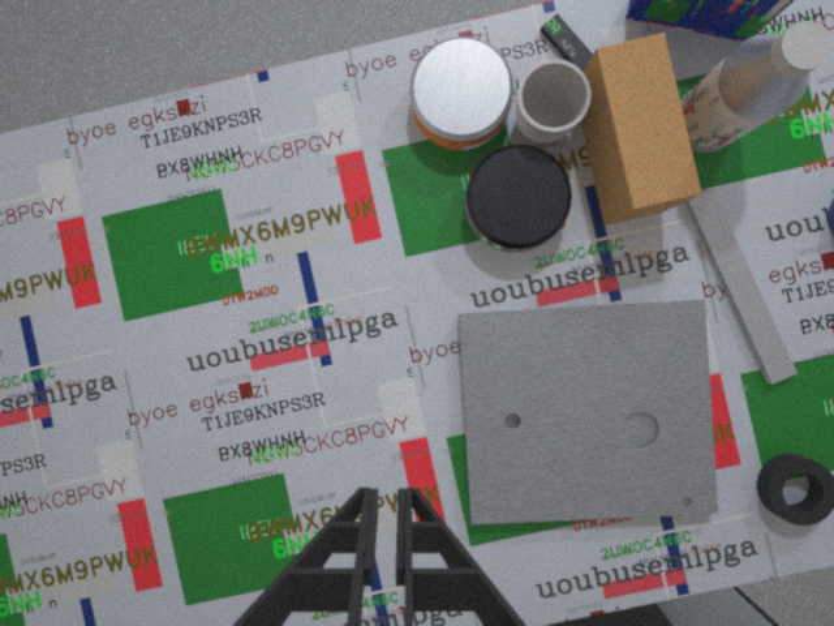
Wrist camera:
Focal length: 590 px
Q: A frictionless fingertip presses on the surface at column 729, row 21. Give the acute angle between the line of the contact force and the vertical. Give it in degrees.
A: around 90°
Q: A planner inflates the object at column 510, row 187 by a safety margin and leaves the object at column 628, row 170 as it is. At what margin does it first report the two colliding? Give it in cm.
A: around 3cm
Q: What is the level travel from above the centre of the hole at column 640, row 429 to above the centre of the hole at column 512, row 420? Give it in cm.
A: around 11cm
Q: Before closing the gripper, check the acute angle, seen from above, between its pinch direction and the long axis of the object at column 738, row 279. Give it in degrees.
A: around 66°
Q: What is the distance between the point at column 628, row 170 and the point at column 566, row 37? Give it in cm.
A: around 15cm
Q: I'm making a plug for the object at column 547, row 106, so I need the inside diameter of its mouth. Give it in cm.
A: around 5cm
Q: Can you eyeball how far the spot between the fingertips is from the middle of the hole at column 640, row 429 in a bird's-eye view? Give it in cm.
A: around 18cm
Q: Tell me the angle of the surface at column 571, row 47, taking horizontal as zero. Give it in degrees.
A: around 1°
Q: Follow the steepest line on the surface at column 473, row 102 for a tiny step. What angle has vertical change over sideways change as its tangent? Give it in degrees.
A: around 0°
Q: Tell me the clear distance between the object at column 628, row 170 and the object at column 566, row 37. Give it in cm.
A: around 1cm
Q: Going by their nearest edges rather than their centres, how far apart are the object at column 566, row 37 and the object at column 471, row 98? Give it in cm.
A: around 5cm
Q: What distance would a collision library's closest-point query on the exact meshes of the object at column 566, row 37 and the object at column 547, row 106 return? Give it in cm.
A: around 3cm
